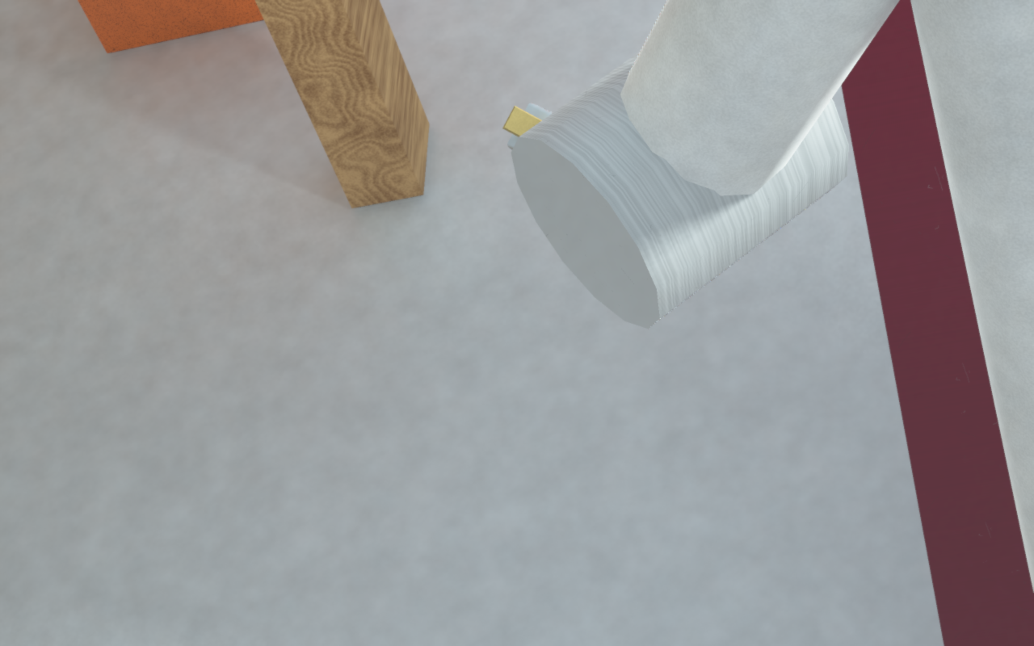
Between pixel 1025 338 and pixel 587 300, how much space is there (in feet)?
5.397

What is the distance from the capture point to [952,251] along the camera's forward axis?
116.4cm

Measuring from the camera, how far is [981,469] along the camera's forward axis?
4.353 feet

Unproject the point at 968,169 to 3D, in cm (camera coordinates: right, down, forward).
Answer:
(12.8, -4.4, 51.0)

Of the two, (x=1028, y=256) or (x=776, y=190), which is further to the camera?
(x=776, y=190)

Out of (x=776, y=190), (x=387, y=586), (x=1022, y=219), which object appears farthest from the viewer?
(x=387, y=586)

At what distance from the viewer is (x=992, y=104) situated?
484 mm

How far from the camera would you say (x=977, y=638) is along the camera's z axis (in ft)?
4.886

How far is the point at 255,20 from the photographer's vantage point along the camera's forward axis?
2779 mm

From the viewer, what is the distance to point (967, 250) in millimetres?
545

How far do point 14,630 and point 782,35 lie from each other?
1764 mm

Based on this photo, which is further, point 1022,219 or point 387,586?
point 387,586

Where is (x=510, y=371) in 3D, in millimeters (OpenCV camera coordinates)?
(-8, 57, 2144)

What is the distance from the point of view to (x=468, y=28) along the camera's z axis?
2.626 metres

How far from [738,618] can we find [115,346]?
0.963 meters

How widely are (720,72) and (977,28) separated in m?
0.079

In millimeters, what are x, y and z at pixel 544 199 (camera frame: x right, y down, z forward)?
(9, -41, 598)

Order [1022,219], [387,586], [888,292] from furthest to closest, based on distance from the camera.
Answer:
[387,586], [888,292], [1022,219]

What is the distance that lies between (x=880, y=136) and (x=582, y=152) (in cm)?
57.6

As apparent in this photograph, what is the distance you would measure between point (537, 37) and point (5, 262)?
818 mm

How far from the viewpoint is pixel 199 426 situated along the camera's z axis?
2222 mm

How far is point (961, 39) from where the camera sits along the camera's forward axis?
473 mm
